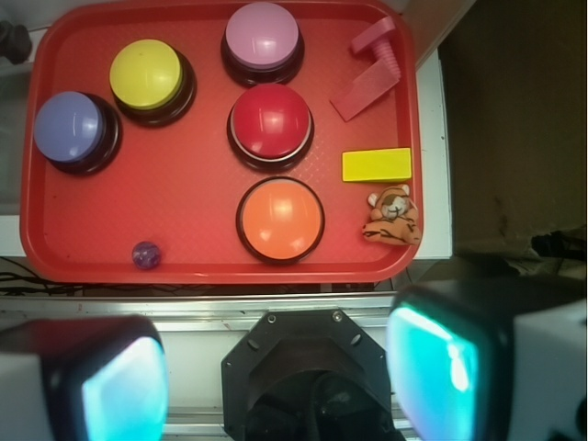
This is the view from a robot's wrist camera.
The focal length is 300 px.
The straight-line distance between the red tray at (184, 194) and the small purple ball at (147, 254) is 2.7 in.
The Euclidean distance from point (344, 57) to the purple button at (69, 128) measures 11.2 in.
The distance between the lens and point (145, 84) is 10.8 in.
From the viewpoint of this photo, the red tray at (184, 194) is 12.0 in away.
The depth at the purple button at (69, 128) is 10.8 in.
